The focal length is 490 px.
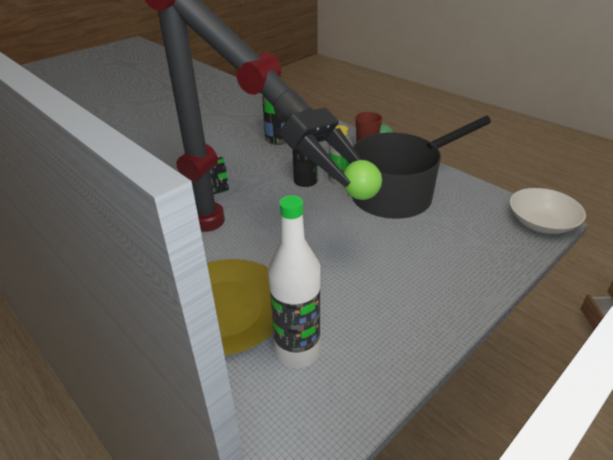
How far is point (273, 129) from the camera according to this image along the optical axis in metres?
1.355

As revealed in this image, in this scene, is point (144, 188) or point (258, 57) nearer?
point (144, 188)

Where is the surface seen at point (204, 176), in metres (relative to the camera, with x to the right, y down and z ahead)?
(-0.210, -0.110, 1.016)

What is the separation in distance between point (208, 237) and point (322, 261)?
0.258 metres

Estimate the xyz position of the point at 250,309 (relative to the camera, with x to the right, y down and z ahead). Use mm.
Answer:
(-103, 144, 895)

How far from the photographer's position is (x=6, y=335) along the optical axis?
193.2 cm

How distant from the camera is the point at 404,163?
1230mm

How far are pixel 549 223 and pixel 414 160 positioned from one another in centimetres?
33.8

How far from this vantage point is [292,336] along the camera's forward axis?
0.750 meters

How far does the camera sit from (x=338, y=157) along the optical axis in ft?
3.857

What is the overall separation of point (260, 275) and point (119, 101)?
1.020m

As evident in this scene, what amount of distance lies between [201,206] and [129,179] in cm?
82.8

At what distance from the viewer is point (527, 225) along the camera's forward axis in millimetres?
1038

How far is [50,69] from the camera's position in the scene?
1902mm

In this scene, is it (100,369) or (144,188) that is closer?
(144,188)

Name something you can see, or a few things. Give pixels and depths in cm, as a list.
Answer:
- pot (405, 161): 122.5 cm
- bottle (295, 291): 69.0 cm
- bowl (546, 210): 111.3 cm

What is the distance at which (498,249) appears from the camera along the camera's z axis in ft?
3.347

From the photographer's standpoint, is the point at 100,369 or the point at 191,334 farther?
the point at 100,369
